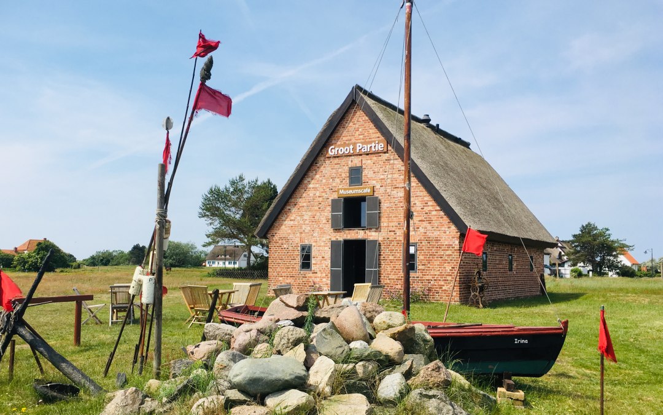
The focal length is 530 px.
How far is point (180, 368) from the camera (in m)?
6.602
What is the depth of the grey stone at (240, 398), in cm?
546.1
